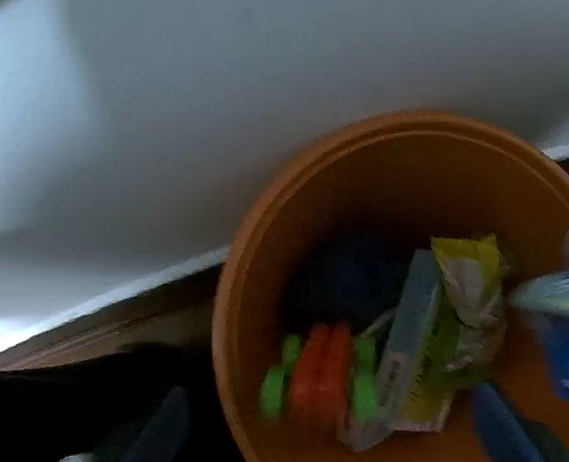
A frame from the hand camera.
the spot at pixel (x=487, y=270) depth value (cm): 23
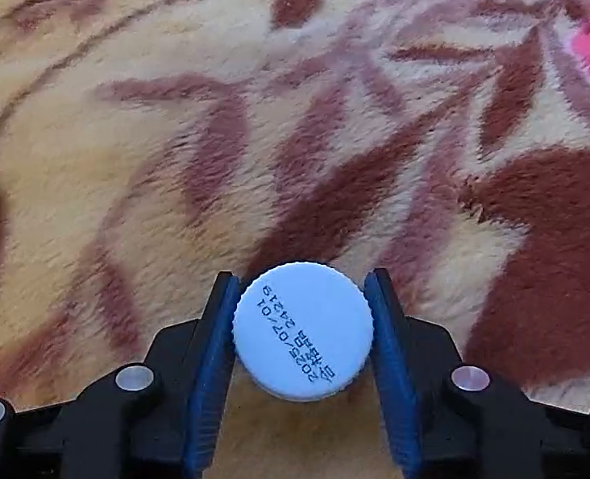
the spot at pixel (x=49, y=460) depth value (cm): 7
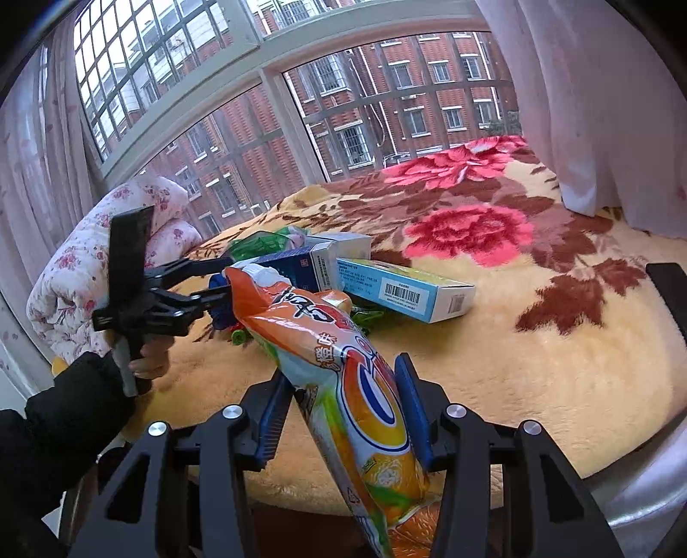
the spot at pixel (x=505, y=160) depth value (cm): 48
